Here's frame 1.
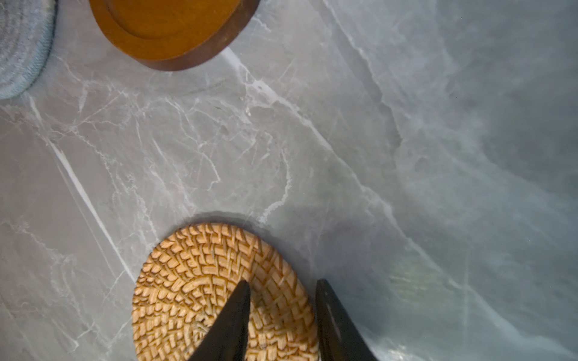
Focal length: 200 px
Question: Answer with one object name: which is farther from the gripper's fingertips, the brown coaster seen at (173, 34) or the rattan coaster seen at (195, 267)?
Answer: the brown coaster

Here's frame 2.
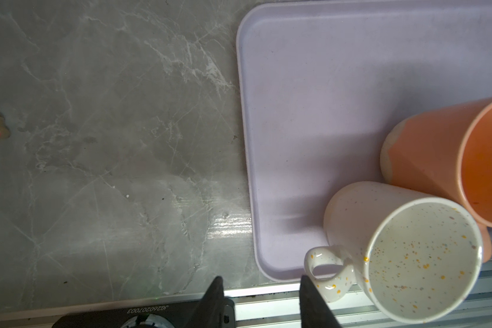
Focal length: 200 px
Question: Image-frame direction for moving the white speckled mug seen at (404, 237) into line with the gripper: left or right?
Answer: left

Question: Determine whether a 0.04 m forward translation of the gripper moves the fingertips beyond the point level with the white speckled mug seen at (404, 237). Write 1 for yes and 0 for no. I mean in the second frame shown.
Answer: 0

